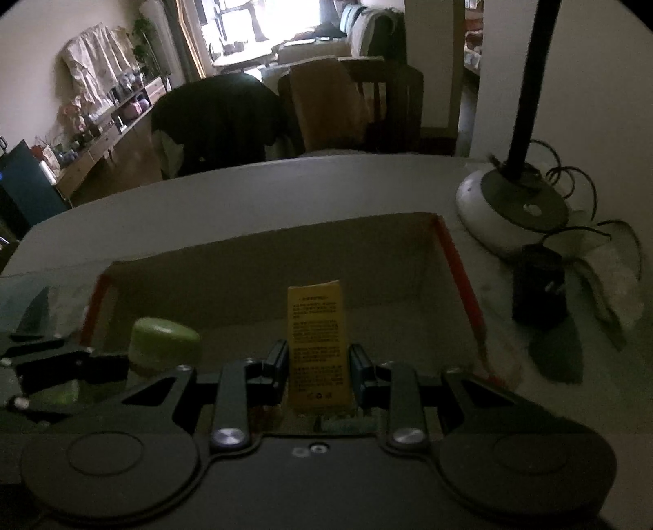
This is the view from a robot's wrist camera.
**If the dark block located at (x=539, y=290) were pushed a little toward the right edge of the frame, would it get farther from the centre?
(A) no
(B) yes**
(B) yes

**Suppose a robot must pull the dark block located at (x=539, y=290), not push it, so it ends up further off-centre in the image. Which side of the dark block located at (x=539, y=290) should the gripper hold, right or left?
(A) left
(B) right**
(B) right

